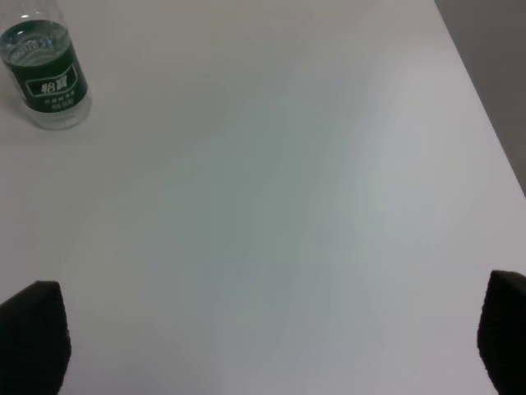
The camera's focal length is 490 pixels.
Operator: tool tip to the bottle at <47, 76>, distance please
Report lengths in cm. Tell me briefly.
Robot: Around 37.1 cm, I'd say.
